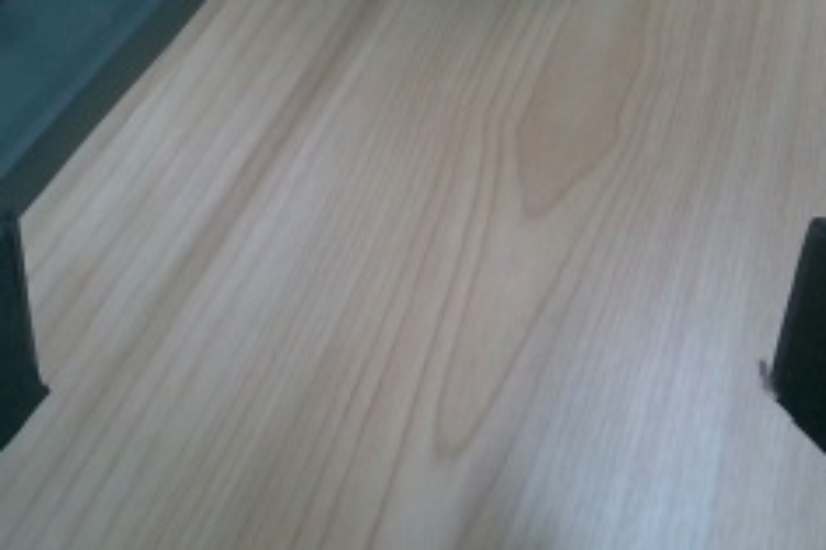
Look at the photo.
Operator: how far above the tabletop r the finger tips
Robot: 43 millimeters
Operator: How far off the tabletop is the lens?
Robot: 140 millimeters
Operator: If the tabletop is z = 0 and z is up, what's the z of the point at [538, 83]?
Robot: 0 millimeters
